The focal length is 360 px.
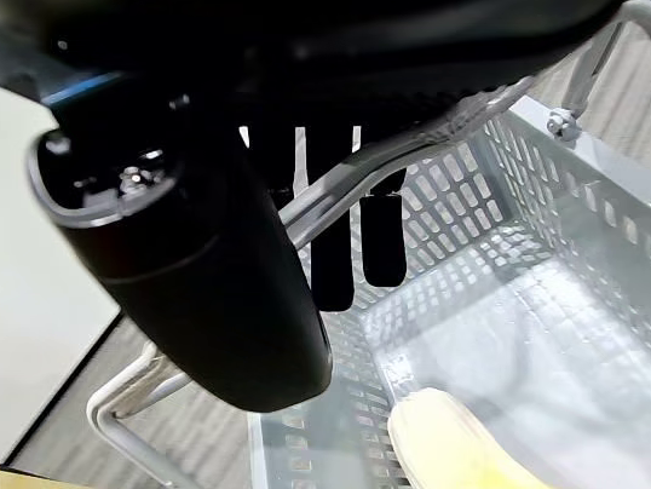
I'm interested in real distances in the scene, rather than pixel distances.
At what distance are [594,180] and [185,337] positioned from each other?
241mm

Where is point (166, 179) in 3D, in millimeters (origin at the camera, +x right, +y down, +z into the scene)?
(-23, -9, 52)

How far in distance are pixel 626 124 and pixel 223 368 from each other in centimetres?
100.1

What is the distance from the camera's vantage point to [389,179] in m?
0.12

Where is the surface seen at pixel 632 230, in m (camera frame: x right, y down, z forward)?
(0.168, -0.008, 0.213)

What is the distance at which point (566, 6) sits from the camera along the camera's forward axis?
0.05 meters

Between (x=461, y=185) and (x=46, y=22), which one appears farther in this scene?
(x=461, y=185)

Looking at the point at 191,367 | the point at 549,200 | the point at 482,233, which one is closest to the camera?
the point at 191,367

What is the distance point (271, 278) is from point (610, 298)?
0.33 meters

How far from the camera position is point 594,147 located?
0.21 m

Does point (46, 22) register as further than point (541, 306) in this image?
No

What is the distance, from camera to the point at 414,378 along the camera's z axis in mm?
374

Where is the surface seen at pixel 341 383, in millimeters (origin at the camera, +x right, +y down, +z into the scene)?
(15, 132, 353)

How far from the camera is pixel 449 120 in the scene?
0.09 m

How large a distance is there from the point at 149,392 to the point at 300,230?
0.12 meters

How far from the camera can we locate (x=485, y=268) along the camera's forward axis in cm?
39.0

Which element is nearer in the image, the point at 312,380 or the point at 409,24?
the point at 409,24

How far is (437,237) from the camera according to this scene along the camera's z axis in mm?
414

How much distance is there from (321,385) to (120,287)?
0.06 meters

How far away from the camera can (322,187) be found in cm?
8.8

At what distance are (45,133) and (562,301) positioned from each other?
0.39 meters

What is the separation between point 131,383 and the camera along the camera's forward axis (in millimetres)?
144

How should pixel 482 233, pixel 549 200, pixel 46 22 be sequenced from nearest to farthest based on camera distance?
pixel 46 22, pixel 549 200, pixel 482 233
